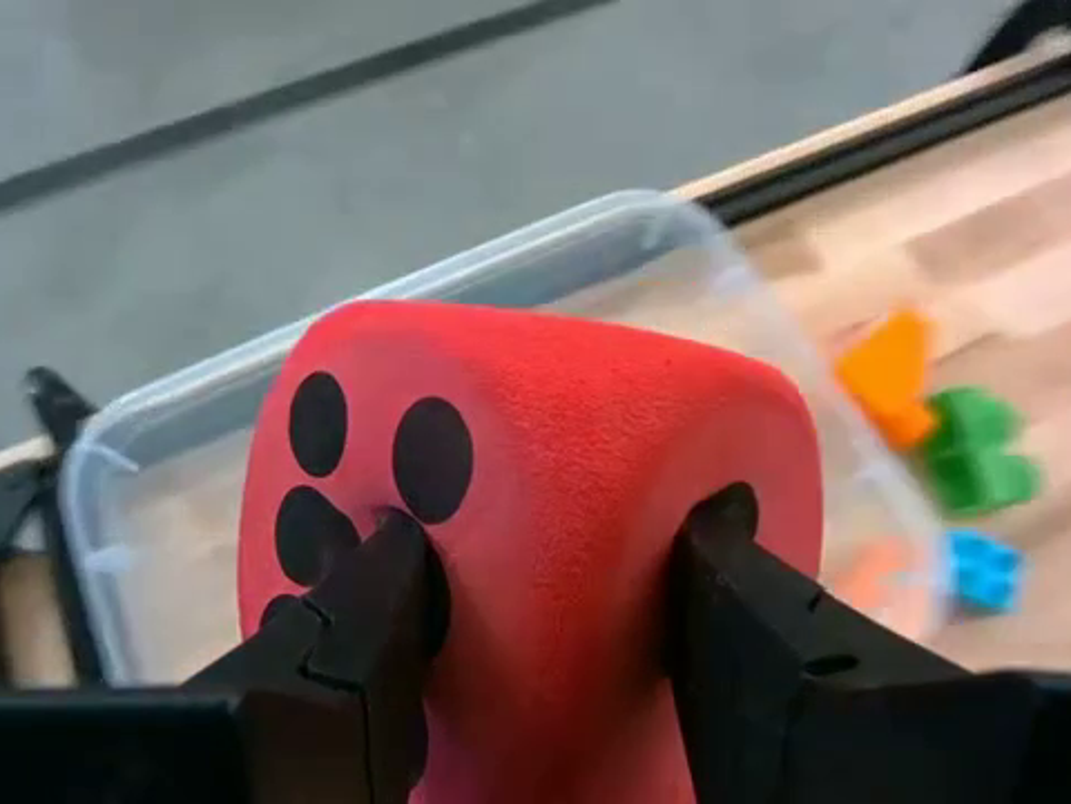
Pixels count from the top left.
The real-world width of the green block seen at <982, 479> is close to 3.0cm.
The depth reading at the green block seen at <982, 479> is 35.8cm.
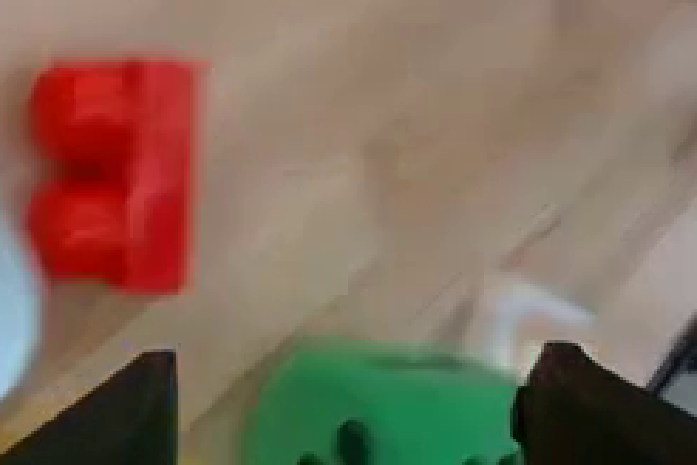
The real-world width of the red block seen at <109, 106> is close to 3.7cm.
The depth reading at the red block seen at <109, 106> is 23.7cm.
